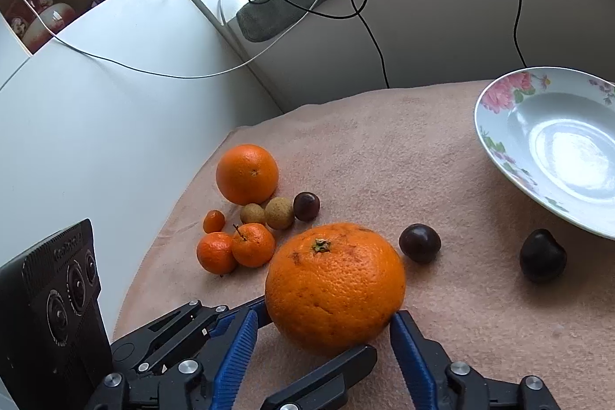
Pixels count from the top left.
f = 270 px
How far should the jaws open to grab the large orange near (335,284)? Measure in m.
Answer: 0.068 metres
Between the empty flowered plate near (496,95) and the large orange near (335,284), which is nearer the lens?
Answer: the large orange
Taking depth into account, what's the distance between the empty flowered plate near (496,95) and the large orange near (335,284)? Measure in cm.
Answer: 19.3 centimetres
